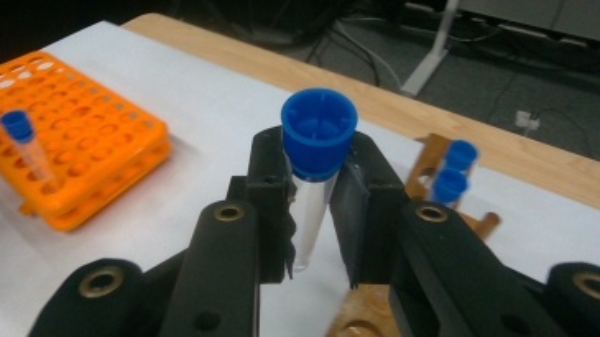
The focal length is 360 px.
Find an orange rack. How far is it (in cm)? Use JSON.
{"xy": [58, 135], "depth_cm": 32.6}
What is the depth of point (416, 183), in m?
0.233
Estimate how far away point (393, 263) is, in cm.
7.2
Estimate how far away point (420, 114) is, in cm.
44.8
